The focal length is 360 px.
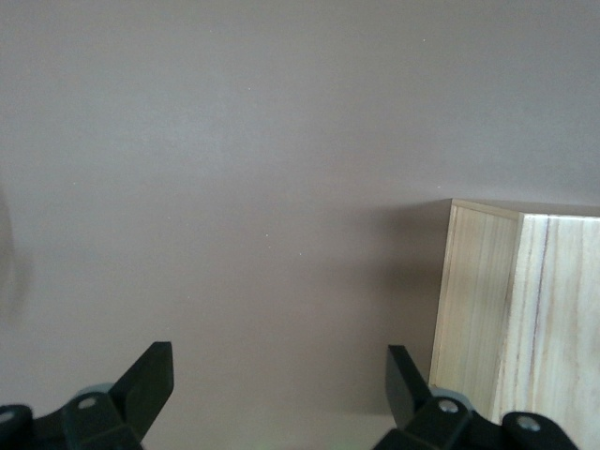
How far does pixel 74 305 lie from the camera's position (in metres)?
0.66

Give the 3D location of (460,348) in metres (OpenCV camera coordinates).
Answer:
(0.242, 0.183, 0.553)

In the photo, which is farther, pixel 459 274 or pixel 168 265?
pixel 168 265

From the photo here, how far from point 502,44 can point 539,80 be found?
8.4cm

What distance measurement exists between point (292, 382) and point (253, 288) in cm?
19.4

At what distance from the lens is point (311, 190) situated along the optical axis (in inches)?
24.20

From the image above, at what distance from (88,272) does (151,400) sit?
0.61m

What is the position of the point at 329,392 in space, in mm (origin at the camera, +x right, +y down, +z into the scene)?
(49, 303, 672)

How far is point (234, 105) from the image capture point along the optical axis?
59.6 cm

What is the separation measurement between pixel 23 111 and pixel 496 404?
2.735 feet

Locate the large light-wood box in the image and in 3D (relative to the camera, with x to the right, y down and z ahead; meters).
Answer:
[516, 310], at (0.249, 0.095, 0.420)

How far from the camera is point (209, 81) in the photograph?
0.59 metres

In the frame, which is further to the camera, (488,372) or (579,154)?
(579,154)

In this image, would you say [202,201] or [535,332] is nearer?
[535,332]

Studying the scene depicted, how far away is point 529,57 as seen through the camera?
1.884ft

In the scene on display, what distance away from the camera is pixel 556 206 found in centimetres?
54.7

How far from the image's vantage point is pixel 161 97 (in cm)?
59.6

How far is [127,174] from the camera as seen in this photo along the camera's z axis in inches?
24.32
